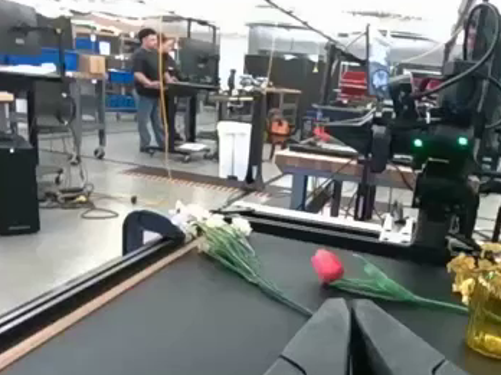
* **required lateral move for the yellow vase at pixel 497,303:** right
* **fingertip approach distance the yellow vase at pixel 497,303:** 13 in
